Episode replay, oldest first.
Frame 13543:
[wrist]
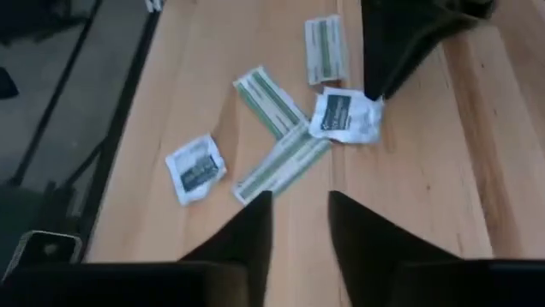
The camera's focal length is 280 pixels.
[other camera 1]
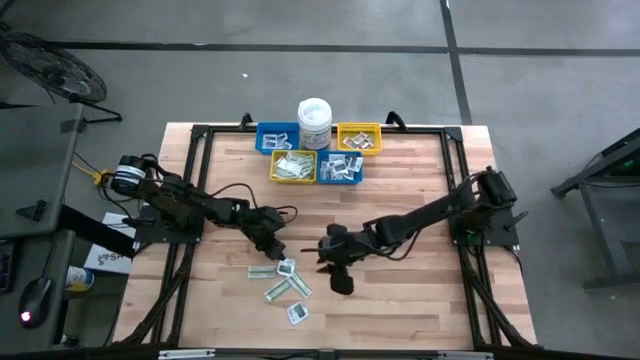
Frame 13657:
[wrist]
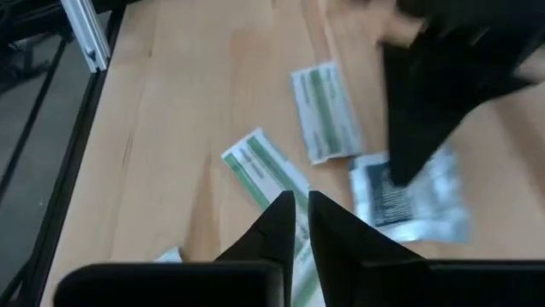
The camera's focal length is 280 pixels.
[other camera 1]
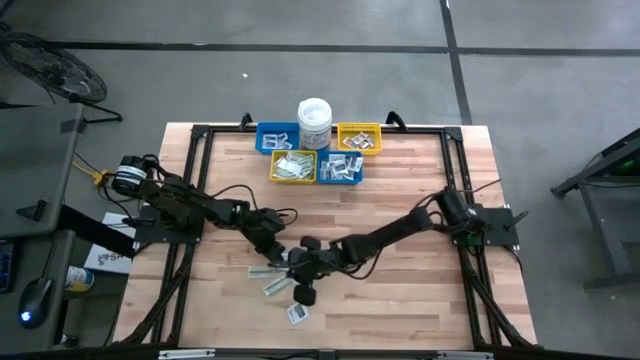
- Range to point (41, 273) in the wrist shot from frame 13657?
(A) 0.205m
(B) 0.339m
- (A)
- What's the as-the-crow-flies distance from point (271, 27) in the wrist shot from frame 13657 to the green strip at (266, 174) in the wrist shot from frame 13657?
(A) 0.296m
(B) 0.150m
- (B)
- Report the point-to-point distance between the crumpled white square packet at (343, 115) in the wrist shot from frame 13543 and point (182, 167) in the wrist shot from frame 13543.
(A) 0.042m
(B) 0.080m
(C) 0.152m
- (C)
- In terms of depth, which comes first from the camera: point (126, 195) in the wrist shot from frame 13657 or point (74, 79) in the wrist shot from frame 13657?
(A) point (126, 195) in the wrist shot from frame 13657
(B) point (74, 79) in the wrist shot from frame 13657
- (A)
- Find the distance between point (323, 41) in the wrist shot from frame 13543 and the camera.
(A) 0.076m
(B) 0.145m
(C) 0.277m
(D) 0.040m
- (C)
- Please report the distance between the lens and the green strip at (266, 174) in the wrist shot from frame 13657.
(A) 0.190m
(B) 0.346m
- (A)
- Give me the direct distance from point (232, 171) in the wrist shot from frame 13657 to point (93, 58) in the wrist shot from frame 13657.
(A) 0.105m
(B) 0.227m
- (B)
